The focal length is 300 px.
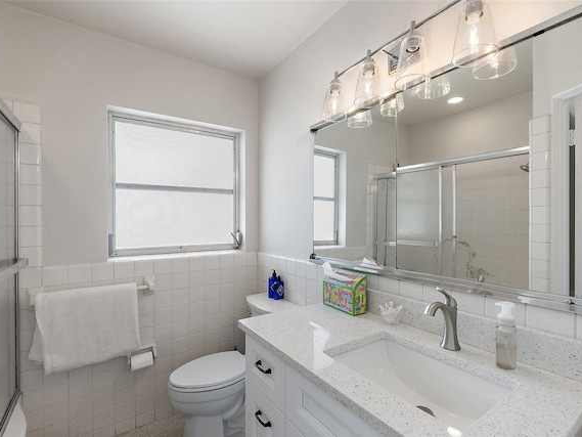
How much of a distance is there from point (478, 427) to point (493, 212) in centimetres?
64

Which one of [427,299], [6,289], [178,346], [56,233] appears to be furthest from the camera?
[178,346]

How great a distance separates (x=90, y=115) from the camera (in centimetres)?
179

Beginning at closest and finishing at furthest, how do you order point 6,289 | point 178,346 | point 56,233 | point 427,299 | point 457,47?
point 457,47 < point 427,299 < point 6,289 < point 56,233 < point 178,346

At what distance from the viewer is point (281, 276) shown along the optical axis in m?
2.05

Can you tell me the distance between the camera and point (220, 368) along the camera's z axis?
1.73m

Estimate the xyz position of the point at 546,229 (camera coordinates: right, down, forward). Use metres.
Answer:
(0.75, 0.03, 0.85)

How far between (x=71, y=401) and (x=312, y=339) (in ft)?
5.14

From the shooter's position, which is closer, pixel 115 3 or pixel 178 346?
pixel 115 3

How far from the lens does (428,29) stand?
1.15 m

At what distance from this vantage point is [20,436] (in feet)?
4.24

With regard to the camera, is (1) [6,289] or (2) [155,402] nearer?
(1) [6,289]

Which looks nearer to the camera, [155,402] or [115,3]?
[115,3]

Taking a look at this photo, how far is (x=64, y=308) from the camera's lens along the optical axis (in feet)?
5.36

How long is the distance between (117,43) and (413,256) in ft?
6.92

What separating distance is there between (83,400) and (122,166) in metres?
1.42

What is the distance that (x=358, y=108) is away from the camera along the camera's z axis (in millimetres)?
1439

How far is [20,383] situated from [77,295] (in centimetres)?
51

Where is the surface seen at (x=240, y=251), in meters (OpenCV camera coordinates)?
(-0.39, 0.26, 2.35)

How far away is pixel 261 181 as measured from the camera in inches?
92.2

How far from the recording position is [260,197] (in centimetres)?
235

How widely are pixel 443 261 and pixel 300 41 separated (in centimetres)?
157

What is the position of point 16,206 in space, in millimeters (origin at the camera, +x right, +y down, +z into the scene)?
(-1404, -63, 1566)
